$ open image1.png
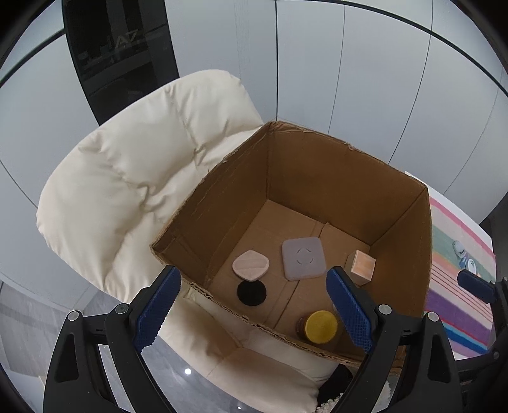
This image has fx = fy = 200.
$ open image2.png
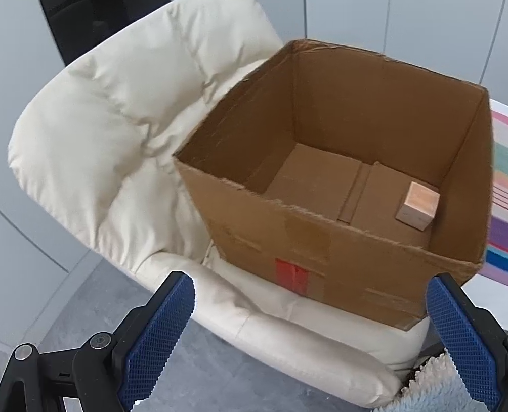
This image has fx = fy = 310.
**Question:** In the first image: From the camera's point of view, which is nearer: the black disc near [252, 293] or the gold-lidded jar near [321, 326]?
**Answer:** the gold-lidded jar

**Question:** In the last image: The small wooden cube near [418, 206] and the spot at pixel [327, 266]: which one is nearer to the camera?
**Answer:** the spot at pixel [327, 266]

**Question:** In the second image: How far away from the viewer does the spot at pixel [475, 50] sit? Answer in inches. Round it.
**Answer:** approx. 36 inches

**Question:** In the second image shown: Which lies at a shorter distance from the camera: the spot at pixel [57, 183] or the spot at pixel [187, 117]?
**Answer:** the spot at pixel [57, 183]

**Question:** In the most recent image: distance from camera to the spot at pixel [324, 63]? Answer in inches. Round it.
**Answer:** approx. 16 inches

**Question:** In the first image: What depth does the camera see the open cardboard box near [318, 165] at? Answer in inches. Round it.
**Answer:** approx. 13 inches

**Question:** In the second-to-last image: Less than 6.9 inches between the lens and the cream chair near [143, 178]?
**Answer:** no

